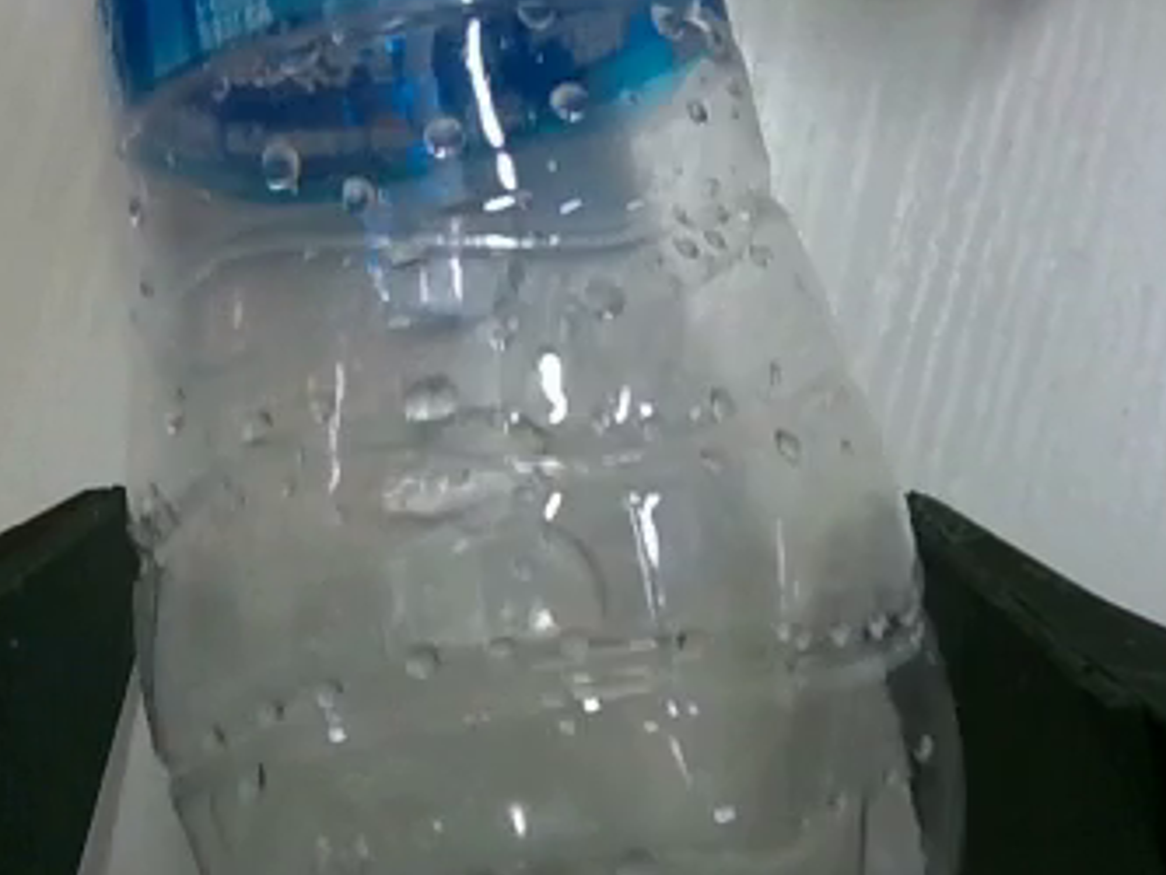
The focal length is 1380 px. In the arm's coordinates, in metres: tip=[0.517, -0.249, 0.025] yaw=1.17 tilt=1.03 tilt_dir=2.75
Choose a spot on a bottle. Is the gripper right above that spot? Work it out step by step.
Bottle: pixel (526, 621)
Spot straight below the gripper: (497, 528)
Error right in the picture ≈ 0.005 m
Error up in the picture ≈ -0.009 m
Picture right, in the arm's axes = (cos(yaw), sin(yaw)) = (cos(1.17), sin(1.17)) = (0.390, 0.921)
Picture up, in the arm's axes = (-sin(yaw), cos(yaw)) = (-0.921, 0.390)
Move = error right · picture right + error up · picture up = 0.005 · (0.390, 0.921) + (-0.009) · (-0.921, 0.390) = (0.010, 0.001) m
Target = tip + move = (0.517, -0.249) + (0.010, 0.001) = (0.527, -0.248) m
Length of the move = √(0.010² + 0.001²) = 0.010 m
Lined up (within 0.02 m)? 0.010 < 0.02, so yes
